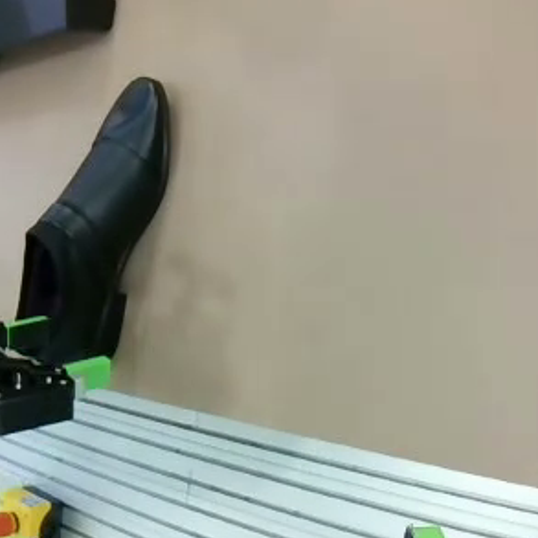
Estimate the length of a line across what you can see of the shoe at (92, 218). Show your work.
Actual span ≈ 8.4 cm
Endpoints: (50, 205), (141, 233)
Apparent span = √((141 - 50)² + (233 - 205)²) = 95 px
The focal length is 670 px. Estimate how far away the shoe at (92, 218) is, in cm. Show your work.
Distance = focal length · actual span / apparent span = 670 · 8.4 / 95 = 59.2 cm
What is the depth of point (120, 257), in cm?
57.3
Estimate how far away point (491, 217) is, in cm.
41.3
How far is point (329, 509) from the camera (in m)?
0.639
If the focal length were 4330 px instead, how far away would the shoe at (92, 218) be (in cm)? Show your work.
Distance = focal length · actual span / apparent span = 4330 · 8.4 / 95 = 382.9 cm
